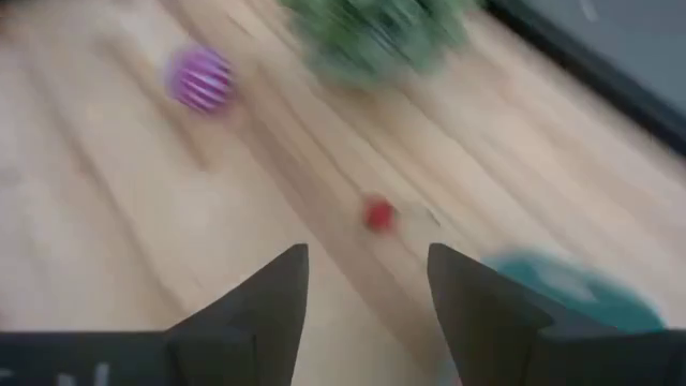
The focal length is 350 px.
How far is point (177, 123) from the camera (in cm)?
31.5
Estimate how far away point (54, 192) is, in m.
0.29
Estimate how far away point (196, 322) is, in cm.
6.1
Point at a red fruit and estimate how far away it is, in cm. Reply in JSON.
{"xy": [379, 210], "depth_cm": 27.7}
